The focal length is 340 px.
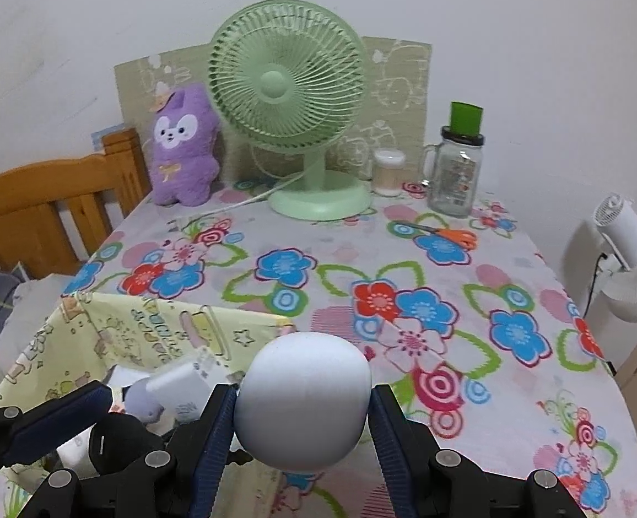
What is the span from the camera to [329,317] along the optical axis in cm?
34.4

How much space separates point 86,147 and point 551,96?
98.9 centimetres

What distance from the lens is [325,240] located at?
0.466m

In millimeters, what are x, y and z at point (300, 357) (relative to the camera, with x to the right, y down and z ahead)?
(-6, 34, 114)

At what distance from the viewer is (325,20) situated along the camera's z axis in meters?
0.323

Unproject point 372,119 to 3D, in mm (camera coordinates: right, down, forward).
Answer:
(101, -262, 593)

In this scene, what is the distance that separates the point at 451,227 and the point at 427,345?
257mm

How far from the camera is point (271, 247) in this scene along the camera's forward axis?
456 millimetres

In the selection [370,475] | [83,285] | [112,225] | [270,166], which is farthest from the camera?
[112,225]

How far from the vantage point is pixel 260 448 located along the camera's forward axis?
0.317ft

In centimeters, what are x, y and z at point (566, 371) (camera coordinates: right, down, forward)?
(26.7, 10.7, 27.6)

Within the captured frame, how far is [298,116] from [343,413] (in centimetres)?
37.2

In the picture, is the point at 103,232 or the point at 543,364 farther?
the point at 103,232

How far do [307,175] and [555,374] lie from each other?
44.8 cm

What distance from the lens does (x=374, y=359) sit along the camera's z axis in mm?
298

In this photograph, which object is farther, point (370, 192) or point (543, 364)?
point (370, 192)

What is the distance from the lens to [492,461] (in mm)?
208

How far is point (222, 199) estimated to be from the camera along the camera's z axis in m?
0.591

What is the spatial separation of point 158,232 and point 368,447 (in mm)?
444

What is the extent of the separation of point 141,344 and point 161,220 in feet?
1.140

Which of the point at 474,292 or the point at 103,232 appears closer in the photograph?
the point at 474,292

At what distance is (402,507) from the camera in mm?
65

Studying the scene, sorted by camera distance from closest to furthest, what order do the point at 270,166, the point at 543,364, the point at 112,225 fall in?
the point at 543,364 < the point at 270,166 < the point at 112,225
